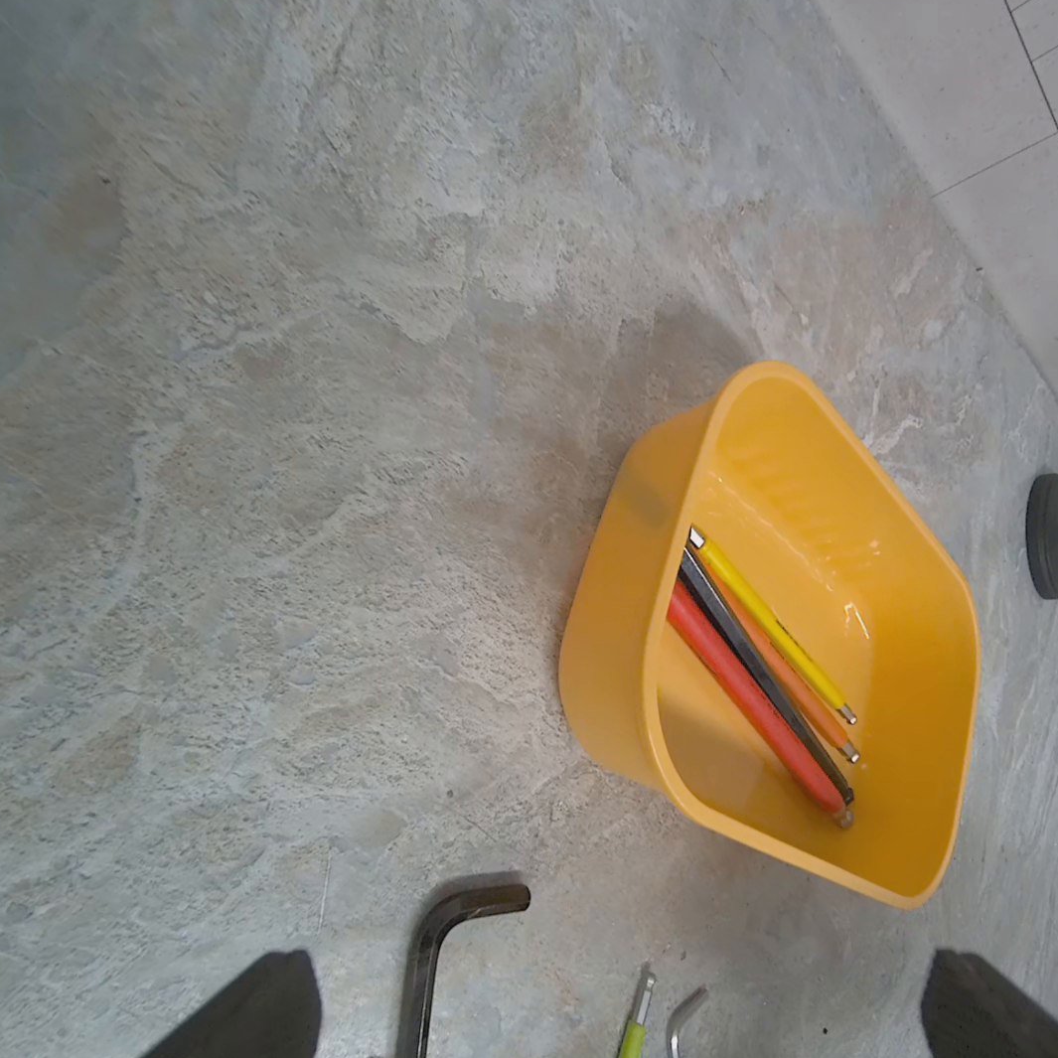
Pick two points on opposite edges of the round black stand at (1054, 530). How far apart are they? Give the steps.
Physical size ≈ 10.9 cm
Opposite edges: (1054, 474), (1054, 598)
Apparent size = 598 − 474 = 124 px
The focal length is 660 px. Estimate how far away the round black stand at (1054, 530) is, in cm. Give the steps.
Distance = focal length × physical size ÷ apparent size = 660 × 10.9 ÷ 124 = 58.0 cm
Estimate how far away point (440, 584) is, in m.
0.223
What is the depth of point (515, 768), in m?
0.241
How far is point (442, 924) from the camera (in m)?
0.214
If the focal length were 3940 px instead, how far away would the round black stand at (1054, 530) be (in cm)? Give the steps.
Distance = focal length × physical size ÷ apparent size = 3940 × 10.9 ÷ 124 = 346.3 cm
